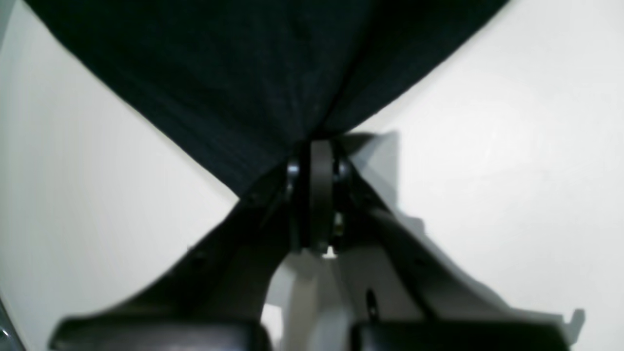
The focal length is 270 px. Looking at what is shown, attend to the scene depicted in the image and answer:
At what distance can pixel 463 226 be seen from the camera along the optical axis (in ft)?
0.423

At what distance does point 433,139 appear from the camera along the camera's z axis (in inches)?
5.08

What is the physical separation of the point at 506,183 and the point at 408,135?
49 millimetres

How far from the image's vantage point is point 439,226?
0.434 ft

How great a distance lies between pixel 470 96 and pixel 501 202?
51 millimetres

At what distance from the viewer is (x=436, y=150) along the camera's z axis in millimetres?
129

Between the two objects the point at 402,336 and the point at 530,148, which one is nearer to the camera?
the point at 402,336

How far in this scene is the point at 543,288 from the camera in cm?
12.1

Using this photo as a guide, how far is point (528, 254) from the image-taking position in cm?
12.2

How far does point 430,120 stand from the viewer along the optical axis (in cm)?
12.8

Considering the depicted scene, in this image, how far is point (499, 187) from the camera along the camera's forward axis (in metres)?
0.122

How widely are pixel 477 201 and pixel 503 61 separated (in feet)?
0.210

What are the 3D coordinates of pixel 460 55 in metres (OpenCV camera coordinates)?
(0.066, -0.057, 0.122)

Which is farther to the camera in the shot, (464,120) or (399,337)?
(464,120)

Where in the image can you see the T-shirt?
(233, 72)

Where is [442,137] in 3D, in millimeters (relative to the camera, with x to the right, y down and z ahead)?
(60, -20, 128)
